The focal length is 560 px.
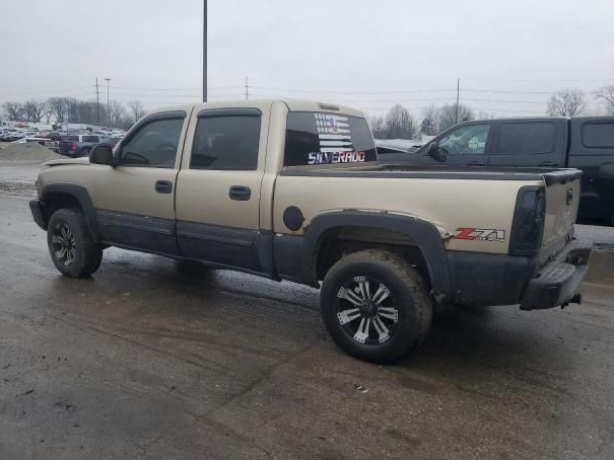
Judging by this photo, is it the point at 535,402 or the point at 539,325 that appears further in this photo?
the point at 539,325

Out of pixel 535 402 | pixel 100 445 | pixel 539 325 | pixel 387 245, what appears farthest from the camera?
pixel 539 325

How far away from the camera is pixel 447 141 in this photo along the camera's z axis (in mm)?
8823

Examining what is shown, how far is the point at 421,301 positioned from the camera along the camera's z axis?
148 inches

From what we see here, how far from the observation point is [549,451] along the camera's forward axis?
2937 millimetres

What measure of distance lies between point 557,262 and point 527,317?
3.89 feet

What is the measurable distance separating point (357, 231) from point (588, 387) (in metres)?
1.86

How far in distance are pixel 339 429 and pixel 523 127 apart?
637cm

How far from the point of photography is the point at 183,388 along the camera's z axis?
3.61 meters

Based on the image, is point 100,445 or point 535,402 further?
point 535,402

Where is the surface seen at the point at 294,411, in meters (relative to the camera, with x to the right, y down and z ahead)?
(-0.07, 1.09, 3.34)

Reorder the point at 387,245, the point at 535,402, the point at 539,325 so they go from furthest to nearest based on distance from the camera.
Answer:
the point at 539,325, the point at 387,245, the point at 535,402

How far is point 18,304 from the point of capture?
5.25 meters

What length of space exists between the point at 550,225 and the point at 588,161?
15.3 ft

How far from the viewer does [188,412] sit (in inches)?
130

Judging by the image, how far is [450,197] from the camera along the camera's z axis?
3.57m

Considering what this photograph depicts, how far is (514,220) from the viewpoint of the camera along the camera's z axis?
337 centimetres

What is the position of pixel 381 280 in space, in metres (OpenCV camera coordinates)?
(0.51, 0.35, 3.86)

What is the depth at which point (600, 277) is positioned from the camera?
666cm

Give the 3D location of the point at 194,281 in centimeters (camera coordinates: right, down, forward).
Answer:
(-127, 58, 627)

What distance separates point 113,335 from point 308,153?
2208 millimetres

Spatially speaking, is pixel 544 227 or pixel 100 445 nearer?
pixel 100 445

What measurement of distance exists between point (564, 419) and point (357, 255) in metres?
1.66
